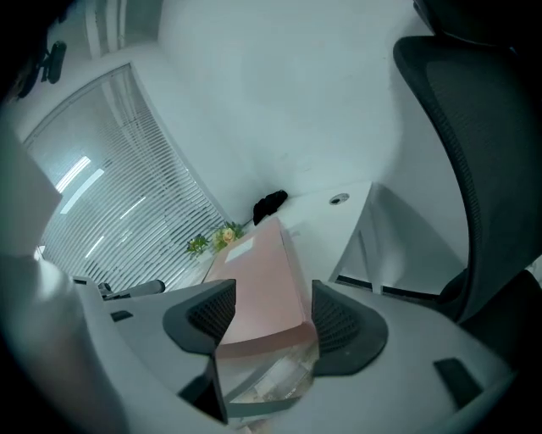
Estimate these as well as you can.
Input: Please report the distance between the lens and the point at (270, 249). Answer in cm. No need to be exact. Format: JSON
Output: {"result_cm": 25}
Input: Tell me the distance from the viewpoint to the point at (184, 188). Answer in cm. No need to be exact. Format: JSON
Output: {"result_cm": 61}
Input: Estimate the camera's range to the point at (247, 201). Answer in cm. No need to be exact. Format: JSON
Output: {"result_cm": 76}
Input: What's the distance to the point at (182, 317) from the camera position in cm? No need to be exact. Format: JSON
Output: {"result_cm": 4}
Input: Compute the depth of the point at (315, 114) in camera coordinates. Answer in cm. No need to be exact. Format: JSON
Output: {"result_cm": 34}
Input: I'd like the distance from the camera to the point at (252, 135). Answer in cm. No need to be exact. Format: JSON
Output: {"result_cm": 56}
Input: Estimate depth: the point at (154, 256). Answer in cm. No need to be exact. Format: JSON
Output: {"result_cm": 50}
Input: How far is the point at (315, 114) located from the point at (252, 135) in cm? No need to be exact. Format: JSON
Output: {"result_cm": 34}
